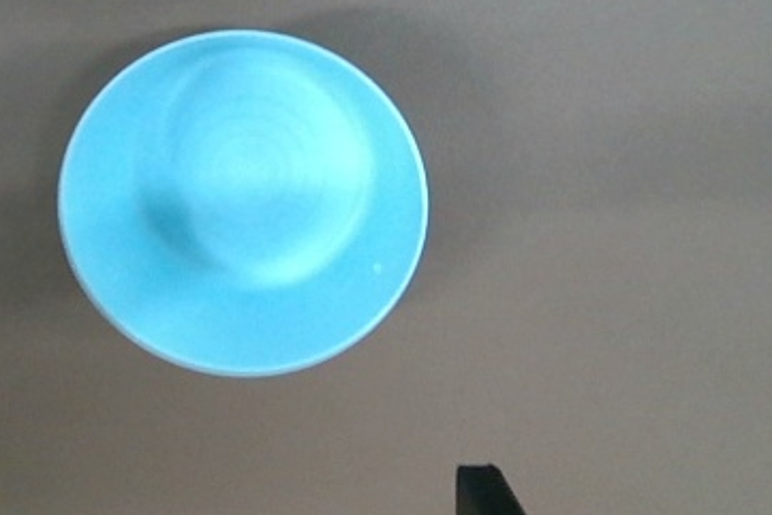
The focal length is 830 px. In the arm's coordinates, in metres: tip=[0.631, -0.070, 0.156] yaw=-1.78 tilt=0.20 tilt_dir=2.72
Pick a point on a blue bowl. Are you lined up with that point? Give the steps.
Blue bowl: pixel (246, 195)
Where the gripper would land: (253, 208)
Gap right in the picture ≈ -0.002 m
Gap up in the picture ≈ 0.006 m
Picture right, in the arm's axes = (cos(yaw), sin(yaw)) = (cos(-1.78), sin(-1.78)) = (-0.208, -0.978)
Picture up, in the arm's axes = (-sin(yaw), cos(yaw)) = (0.978, -0.208)
Move = gap right × picture right + gap up × picture up = -0.002 × (-0.208, -0.978) + 0.006 × (0.978, -0.208) = (0.006, 0.001) m
Goal = tip + move = (0.631, -0.070) + (0.006, 0.001) = (0.637, -0.069) m
Length of the move = √(0.006² + 0.001²) = 0.006 m
Lined up (within 0.02 m)? 0.006 < 0.02, so yes
